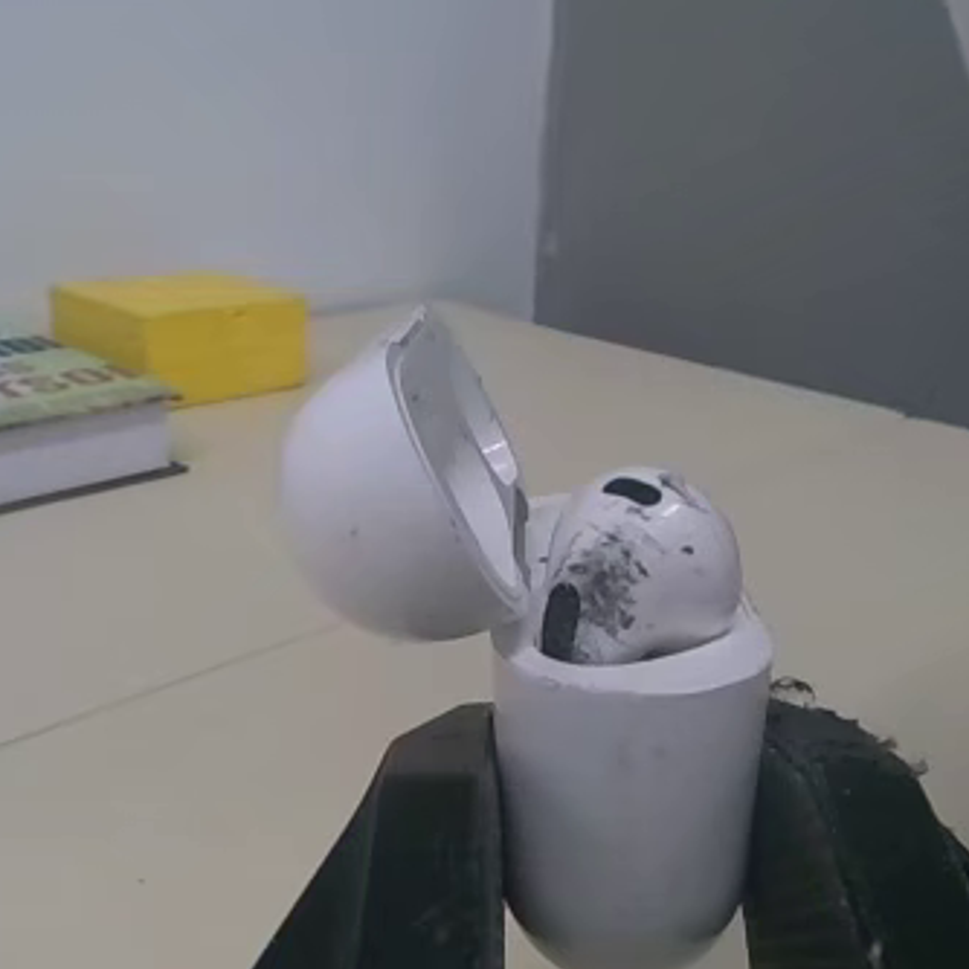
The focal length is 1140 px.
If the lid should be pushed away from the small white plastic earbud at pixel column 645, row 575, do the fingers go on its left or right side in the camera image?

Right.

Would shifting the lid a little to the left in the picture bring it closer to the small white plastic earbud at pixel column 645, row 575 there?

No.

